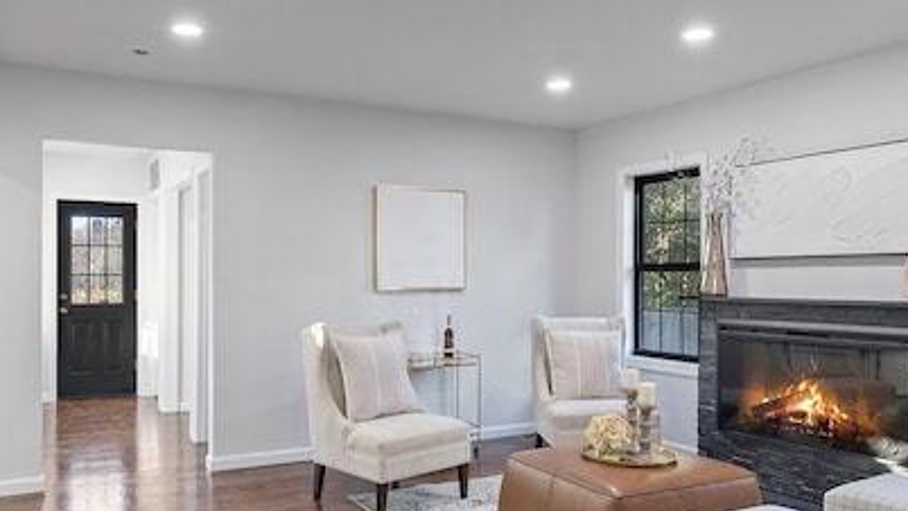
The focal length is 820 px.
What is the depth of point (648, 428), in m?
3.758
